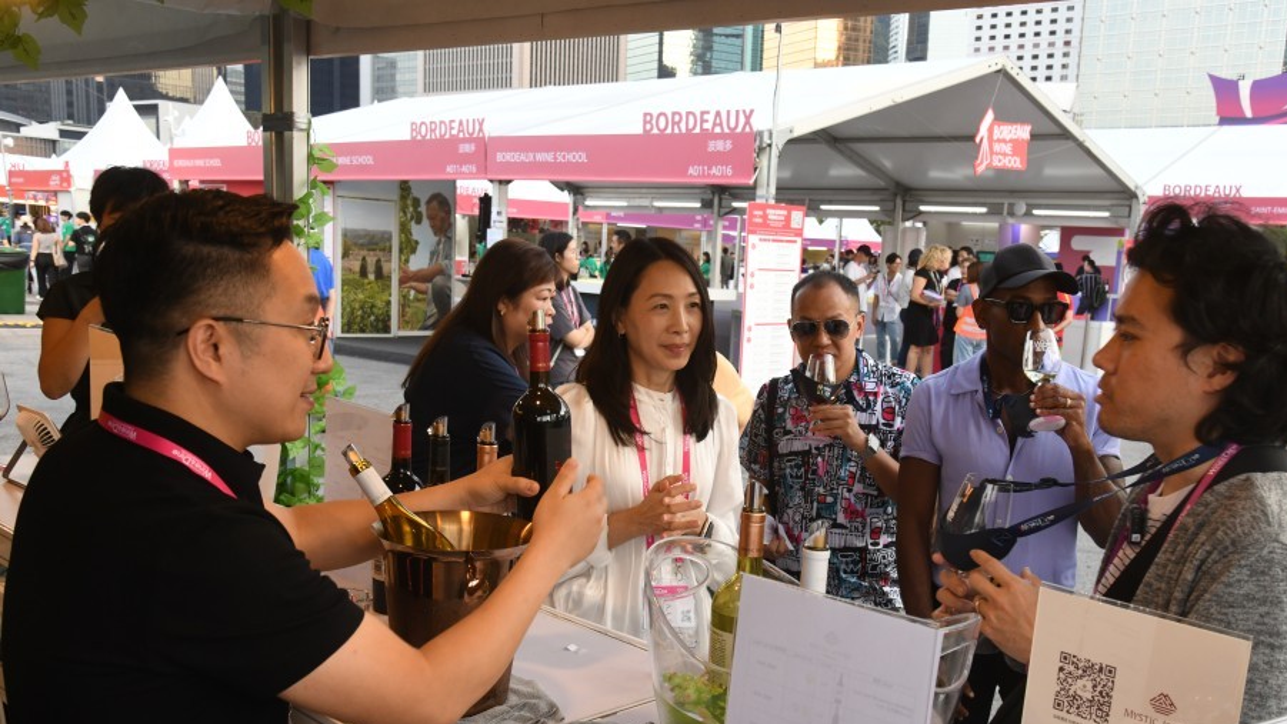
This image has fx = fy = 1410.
The real width of the red wine bottle at 539,421 is roughly 8 centimetres.
Along its longest axis, the red wine bottle at 539,421 measures 30 centimetres.
Measured in 3D, the distance from the plastic ice bucket at 710,683 to the white wine bottle at 733,586 is 13 centimetres.
The straight-line distance between the red wine bottle at 539,421 and the man wearing black cap at 1003,446 is 86 centimetres.
The white wine bottle at 733,586 has a depth from the camera of 160 centimetres.
